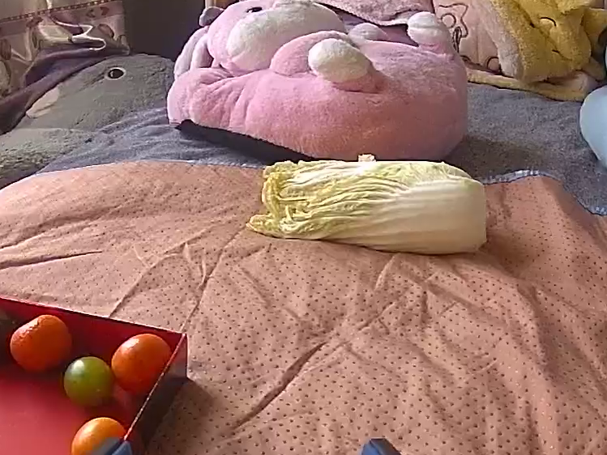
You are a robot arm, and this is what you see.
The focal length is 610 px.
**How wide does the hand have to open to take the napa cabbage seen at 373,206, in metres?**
0.075 metres

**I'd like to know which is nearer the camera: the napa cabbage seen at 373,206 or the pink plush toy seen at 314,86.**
the napa cabbage

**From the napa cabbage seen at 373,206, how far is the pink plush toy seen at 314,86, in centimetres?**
18.7 centimetres

